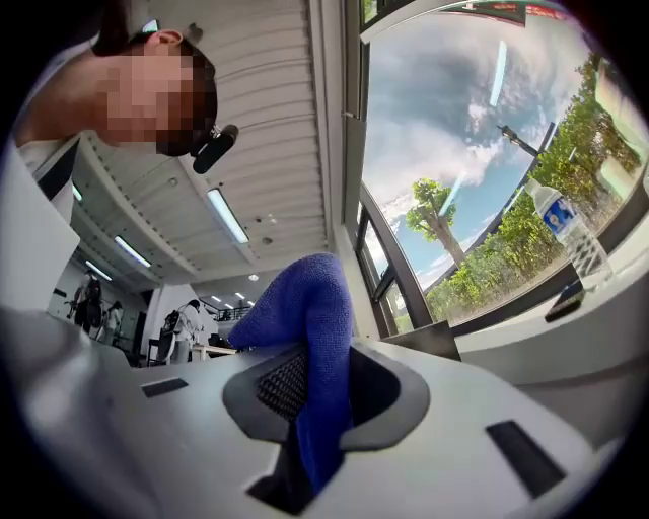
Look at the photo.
Question: How far off is the spot at (287, 291) from whoever took this picture? Give it in metres. Leave out the unit.
Answer: 0.08

Question: What distance separates the spot at (415, 322) from the camera? Give it in metres. Leave out the unit.
Answer: 0.96

Question: Which is further off, the spot at (235, 154) or the spot at (236, 260)?
Answer: spot at (236, 260)

Question: Which of these is closer to the viewer: the spot at (194, 275) or the spot at (292, 135)?
Answer: spot at (292, 135)

Question: What's the depth to the spot at (361, 262)? Give it in metres. Leave out the unit.
Answer: 2.39

Question: What's the 3D distance the spot at (236, 260) to the spot at (361, 262)? Give it in metres. Leave out the unit.
Answer: 3.22

